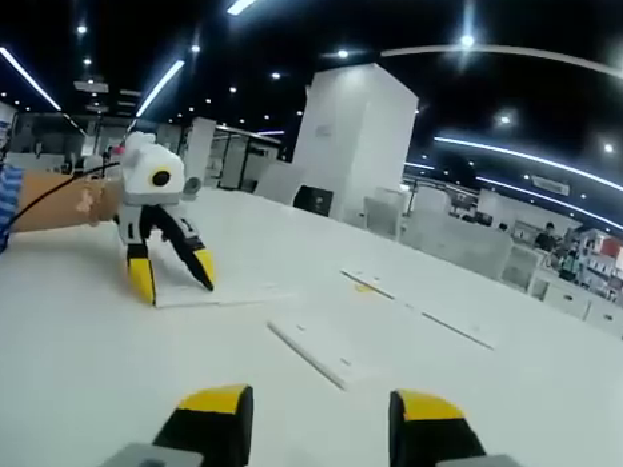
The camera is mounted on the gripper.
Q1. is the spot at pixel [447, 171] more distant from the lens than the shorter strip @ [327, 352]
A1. Yes.

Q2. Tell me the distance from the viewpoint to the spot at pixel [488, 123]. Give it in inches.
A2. It's 130.6 in away.

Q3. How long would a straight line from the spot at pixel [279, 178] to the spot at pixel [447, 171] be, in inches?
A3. I get 159.6 in.

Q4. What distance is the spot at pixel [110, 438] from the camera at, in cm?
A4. I'd say 8.9 cm.

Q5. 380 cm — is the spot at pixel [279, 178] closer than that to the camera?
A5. Yes.

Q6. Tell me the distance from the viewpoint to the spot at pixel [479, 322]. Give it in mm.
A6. It's roughly 355 mm from the lens.

